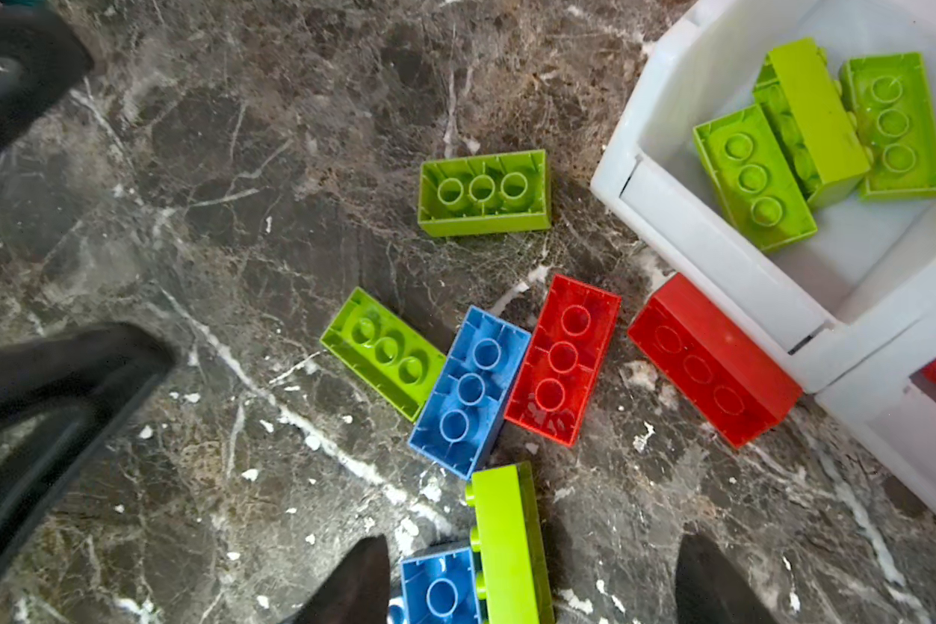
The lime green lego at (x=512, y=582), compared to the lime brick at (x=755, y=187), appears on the left side in the image.
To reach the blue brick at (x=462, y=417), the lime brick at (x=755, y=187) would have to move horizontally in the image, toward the left.
